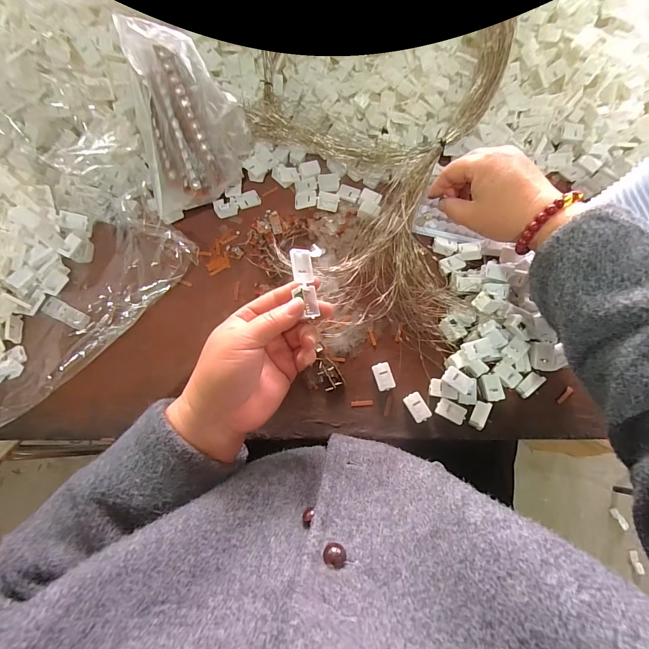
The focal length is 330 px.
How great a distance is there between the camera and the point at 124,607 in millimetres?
168

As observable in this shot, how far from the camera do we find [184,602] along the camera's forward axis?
0.178 m

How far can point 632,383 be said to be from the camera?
208 millimetres

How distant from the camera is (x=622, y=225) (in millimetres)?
225

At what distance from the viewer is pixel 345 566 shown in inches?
7.85

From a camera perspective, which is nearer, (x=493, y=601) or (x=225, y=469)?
(x=493, y=601)

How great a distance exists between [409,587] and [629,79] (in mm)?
573

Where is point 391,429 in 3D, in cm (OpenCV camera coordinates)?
(6.8, 10.6, 33.1)

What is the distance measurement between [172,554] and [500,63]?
0.543 m

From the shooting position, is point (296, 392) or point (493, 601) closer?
point (493, 601)

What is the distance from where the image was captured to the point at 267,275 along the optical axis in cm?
37.1

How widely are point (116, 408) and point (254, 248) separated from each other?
22.6 centimetres

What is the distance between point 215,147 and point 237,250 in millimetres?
108

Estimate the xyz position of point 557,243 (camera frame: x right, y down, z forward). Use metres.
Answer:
(0.174, -0.061, 0.246)

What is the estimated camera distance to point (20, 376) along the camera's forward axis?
1.093 ft

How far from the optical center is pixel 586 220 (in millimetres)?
236

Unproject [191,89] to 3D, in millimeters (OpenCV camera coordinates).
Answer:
(-131, -230, 318)

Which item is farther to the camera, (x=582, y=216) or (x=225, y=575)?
(x=582, y=216)

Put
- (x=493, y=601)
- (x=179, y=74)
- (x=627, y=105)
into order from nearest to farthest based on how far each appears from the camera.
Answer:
(x=493, y=601)
(x=179, y=74)
(x=627, y=105)

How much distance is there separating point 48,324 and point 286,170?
1.057ft

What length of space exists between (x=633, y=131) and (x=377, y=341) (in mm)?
407

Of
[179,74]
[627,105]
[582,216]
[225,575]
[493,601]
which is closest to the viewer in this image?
[493,601]

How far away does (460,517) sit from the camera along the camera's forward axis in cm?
19.4
